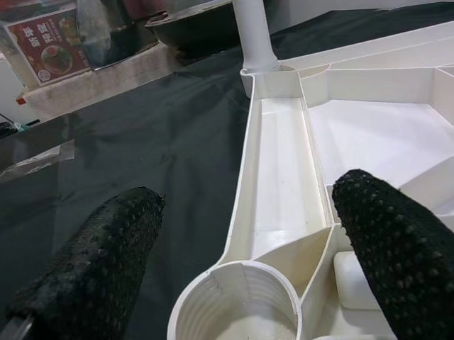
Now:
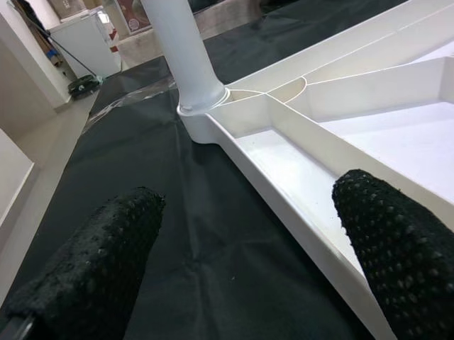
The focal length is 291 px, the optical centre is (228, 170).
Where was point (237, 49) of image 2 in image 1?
[141, 112]
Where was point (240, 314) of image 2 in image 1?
out of view
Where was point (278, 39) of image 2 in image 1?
[181, 101]
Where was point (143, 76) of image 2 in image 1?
[37, 140]
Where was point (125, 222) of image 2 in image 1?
on the gripper
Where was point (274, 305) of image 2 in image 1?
out of view
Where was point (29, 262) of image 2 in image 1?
out of view
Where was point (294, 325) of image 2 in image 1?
out of view
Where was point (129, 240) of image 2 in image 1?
on the gripper
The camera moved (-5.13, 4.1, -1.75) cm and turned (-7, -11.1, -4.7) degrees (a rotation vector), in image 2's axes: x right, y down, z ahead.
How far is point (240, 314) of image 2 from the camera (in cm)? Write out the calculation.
Match in image 1: out of view, so can't triangulate
Estimated depth ≈ 13.5 cm
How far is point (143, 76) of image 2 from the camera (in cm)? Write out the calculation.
Match in image 1: (37, 140)
Lens distortion: small
Corrected for the turn = (37, 140) rotated by (7, 11.1, 4.7) degrees = (110, 96)
Disparity in x = 110 − 143 = -33 px
Pixels from centre = 110 − 228 = -118 px
Depth = (focal length × move right − pixels from centre × move ahead) ÷ disparity = (291 × (-5.13) − (-118) × (-1.75)) ÷ (-33) = (-1492.83 − 206.5) ÷ (-33) = -1699.33 ÷ (-33) = 51.5 cm
